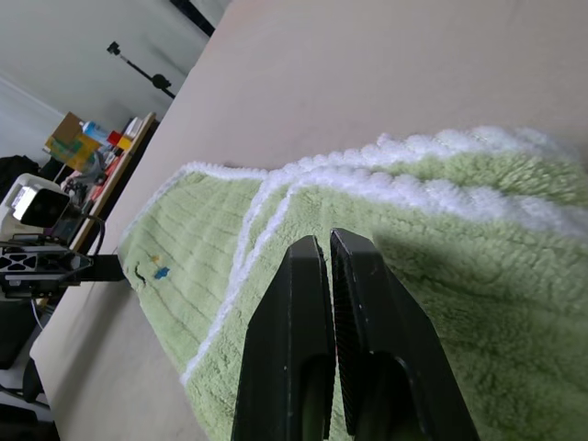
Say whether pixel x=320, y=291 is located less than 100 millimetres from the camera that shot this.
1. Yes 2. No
1
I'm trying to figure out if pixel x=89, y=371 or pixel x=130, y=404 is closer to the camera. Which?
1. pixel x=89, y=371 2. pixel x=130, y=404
2
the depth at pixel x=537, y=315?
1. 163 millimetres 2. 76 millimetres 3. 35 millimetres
2
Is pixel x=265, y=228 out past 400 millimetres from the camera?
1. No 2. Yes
1
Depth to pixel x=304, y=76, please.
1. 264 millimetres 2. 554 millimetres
1
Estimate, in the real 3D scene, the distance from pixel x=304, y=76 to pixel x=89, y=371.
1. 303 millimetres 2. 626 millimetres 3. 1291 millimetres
1
